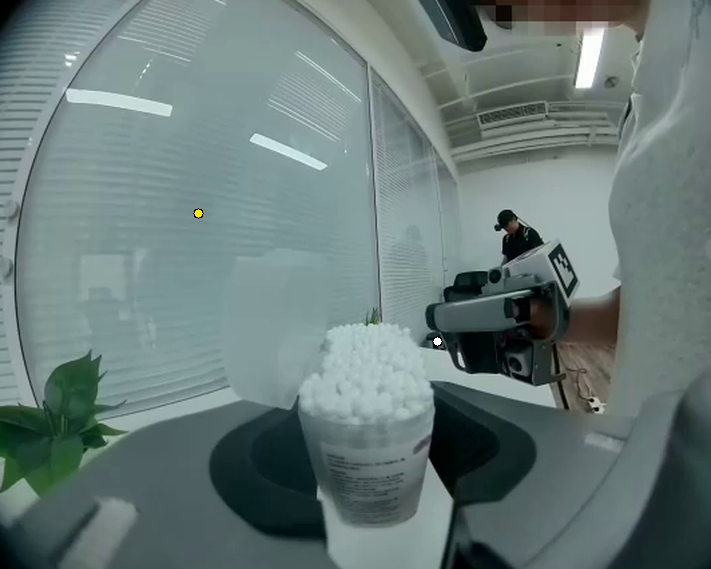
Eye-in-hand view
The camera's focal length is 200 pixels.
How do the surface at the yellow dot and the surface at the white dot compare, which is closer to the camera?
The surface at the yellow dot.
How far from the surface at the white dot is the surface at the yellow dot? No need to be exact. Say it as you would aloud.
One hundred thirty-eight centimetres.
